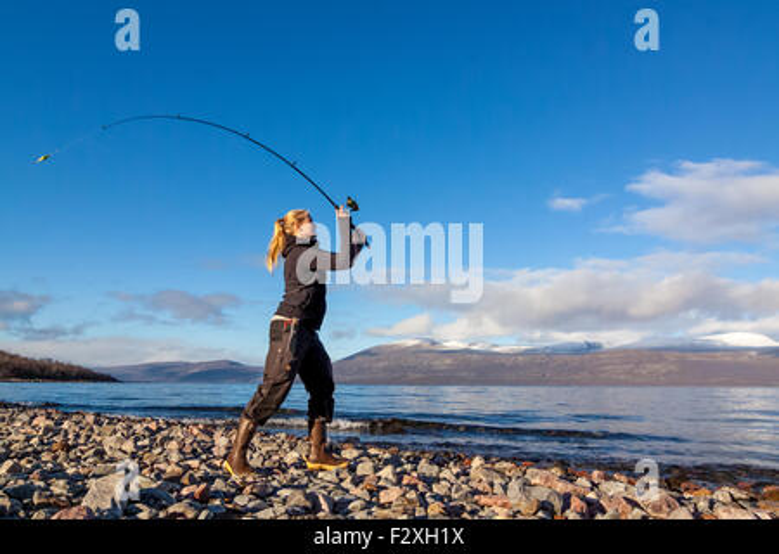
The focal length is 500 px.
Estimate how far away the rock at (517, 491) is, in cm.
502.3
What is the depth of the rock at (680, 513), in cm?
460.9
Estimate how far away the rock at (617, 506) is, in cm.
484.0
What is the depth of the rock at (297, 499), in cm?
470.3
